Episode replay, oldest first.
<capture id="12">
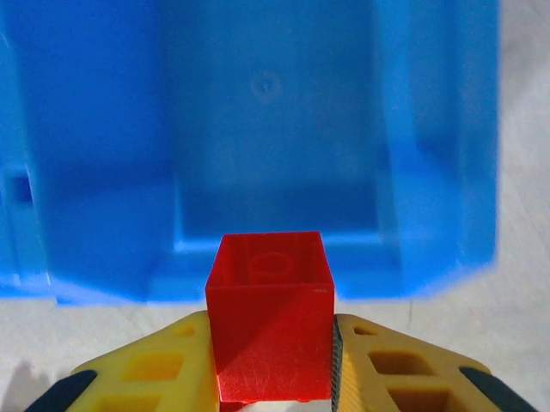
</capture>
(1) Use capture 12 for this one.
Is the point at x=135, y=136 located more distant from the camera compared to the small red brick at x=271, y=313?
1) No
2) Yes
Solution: 2) Yes
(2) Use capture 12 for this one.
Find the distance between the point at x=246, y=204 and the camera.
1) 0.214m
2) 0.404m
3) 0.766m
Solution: 1) 0.214m
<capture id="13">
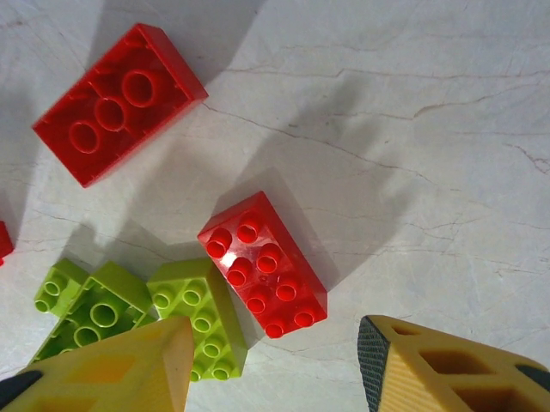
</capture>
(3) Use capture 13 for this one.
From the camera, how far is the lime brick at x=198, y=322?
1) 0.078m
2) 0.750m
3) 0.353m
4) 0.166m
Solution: 4) 0.166m
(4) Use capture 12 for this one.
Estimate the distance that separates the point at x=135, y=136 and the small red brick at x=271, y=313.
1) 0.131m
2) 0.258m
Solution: 1) 0.131m
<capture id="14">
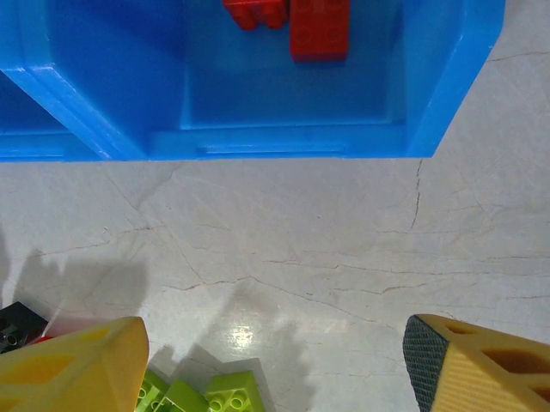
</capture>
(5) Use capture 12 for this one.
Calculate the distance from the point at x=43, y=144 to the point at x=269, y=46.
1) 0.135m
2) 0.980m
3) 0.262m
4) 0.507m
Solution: 1) 0.135m
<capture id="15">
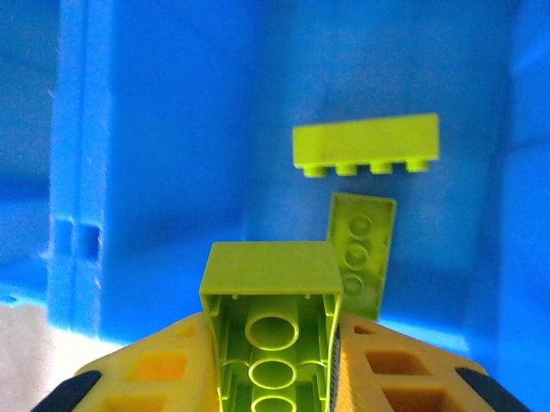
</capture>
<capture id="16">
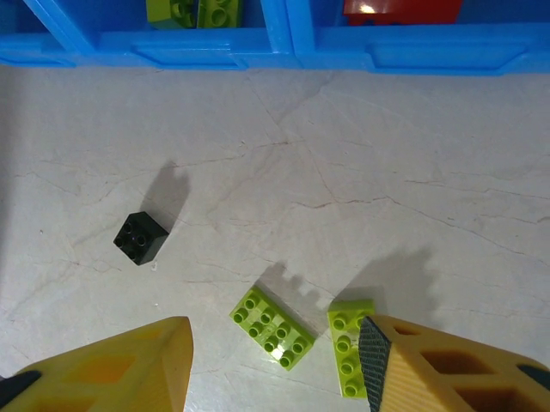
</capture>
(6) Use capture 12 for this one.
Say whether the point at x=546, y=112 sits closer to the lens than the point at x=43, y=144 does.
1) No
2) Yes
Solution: 1) No
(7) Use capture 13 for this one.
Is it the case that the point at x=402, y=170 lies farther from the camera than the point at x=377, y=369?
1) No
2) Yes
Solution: 2) Yes
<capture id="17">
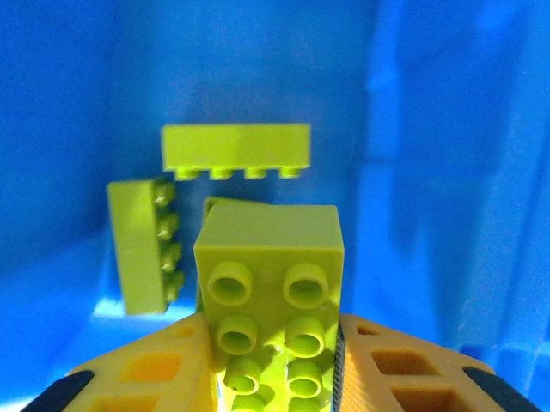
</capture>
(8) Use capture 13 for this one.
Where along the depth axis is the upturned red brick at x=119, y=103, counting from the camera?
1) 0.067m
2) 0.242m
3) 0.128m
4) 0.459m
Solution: 3) 0.128m
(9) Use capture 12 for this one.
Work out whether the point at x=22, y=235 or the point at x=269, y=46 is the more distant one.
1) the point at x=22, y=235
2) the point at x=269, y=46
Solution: 2) the point at x=269, y=46
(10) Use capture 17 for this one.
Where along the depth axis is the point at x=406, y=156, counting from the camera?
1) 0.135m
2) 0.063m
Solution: 1) 0.135m
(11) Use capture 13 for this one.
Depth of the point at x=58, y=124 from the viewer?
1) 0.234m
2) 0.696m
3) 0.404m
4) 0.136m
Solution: 4) 0.136m
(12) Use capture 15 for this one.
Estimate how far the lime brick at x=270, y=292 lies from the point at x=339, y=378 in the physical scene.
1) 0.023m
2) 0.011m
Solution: 1) 0.023m
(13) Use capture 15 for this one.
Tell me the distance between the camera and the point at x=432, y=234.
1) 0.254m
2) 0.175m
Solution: 2) 0.175m
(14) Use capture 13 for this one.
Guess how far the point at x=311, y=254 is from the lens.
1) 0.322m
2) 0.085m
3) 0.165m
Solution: 3) 0.165m
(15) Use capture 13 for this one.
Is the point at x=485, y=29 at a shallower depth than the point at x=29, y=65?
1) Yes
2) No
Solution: 1) Yes
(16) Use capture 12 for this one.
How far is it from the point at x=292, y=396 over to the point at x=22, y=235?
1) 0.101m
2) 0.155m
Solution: 1) 0.101m
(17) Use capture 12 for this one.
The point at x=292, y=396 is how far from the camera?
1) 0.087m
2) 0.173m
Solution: 1) 0.087m
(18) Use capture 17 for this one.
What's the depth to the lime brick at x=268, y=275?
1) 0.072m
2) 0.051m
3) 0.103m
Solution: 1) 0.072m
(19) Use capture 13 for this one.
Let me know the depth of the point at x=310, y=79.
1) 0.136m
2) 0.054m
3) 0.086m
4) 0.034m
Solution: 1) 0.136m
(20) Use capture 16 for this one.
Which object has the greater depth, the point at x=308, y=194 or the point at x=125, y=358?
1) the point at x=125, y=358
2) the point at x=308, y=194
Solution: 2) the point at x=308, y=194
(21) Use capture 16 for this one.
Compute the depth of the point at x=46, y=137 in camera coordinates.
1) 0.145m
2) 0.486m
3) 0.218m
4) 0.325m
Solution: 4) 0.325m
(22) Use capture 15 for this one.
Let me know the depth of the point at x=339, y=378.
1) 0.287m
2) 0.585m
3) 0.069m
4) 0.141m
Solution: 3) 0.069m
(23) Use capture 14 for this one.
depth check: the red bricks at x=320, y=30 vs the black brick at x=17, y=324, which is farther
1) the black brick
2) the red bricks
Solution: 1) the black brick
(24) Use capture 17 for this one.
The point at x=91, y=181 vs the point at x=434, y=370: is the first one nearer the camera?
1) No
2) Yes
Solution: 1) No
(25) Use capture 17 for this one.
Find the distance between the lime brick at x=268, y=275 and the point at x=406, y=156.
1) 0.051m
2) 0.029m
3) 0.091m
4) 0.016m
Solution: 3) 0.091m
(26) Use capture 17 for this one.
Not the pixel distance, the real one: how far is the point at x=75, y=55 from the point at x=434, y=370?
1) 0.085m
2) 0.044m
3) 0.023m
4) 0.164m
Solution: 4) 0.164m
